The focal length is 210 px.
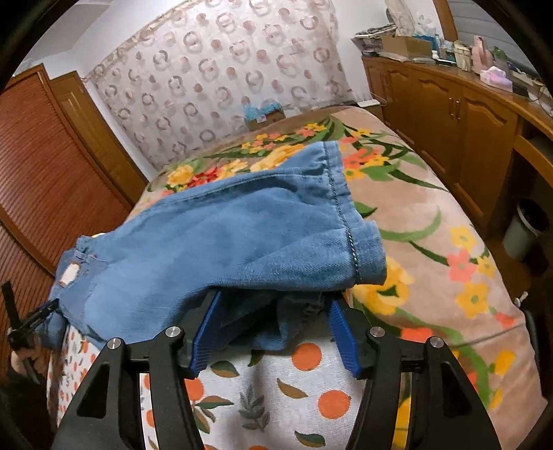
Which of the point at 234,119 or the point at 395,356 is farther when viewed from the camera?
the point at 234,119

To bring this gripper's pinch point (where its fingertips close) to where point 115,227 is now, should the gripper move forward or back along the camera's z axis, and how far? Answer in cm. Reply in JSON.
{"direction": "forward", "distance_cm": 89.3}

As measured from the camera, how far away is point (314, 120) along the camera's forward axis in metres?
1.05

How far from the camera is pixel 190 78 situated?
1.36 metres

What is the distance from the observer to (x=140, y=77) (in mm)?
1225

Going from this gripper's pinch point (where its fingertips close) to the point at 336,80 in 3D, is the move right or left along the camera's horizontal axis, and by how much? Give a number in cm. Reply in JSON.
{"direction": "right", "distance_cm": 49.2}

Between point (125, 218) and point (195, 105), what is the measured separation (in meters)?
1.15

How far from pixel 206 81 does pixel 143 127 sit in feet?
2.58

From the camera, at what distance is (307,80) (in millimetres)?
1430

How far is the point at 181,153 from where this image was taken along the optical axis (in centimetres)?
188.9

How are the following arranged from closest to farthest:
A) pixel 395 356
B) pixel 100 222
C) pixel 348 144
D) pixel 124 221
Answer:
pixel 395 356 → pixel 348 144 → pixel 100 222 → pixel 124 221

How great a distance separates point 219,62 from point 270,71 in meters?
0.43

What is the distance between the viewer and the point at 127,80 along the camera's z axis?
1.21 meters

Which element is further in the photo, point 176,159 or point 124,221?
point 176,159

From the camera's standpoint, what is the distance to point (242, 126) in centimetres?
173.6

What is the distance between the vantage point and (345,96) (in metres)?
1.51

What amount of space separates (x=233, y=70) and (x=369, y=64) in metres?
1.13

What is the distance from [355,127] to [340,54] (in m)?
1.09

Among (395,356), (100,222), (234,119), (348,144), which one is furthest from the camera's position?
(234,119)

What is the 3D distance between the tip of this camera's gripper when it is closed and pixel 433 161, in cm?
143.7

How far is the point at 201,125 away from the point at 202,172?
36.91 inches

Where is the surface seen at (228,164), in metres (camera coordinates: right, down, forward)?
(-0.245, -0.358, 1.033)

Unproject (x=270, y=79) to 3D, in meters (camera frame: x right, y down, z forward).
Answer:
(-0.055, -1.282, 1.443)

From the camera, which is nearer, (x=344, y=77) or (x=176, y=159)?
(x=344, y=77)

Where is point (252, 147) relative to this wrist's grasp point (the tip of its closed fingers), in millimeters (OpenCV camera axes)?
(-127, -494, 935)

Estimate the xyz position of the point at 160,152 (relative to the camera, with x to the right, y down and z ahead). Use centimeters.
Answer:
(-117.9, -84.5, 185.4)

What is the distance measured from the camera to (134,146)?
175.9 cm
